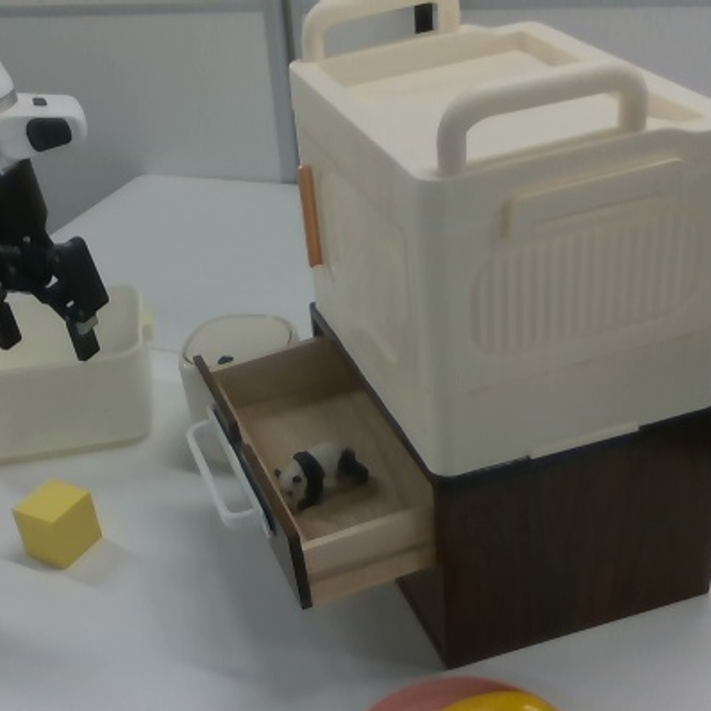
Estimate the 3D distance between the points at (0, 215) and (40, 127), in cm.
7.3
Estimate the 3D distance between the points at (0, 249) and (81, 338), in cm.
9.5
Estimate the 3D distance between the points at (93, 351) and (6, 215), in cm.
13.2
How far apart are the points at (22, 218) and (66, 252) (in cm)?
4.3
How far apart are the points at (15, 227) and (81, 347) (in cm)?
11.2
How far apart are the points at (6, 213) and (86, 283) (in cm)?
8.0
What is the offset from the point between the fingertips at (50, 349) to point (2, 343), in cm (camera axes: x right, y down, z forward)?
-4.4, -0.6, 1.3
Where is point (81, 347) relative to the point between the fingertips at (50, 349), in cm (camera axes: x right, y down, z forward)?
3.3, 0.1, -4.0
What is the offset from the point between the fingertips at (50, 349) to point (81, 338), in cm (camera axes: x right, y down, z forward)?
3.3, -0.6, -4.2
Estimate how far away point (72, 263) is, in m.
0.84
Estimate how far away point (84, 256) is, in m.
0.85
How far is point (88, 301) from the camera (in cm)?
85.8
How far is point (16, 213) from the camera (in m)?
0.83
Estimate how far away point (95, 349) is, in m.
0.89
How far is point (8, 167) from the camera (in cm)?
82.2
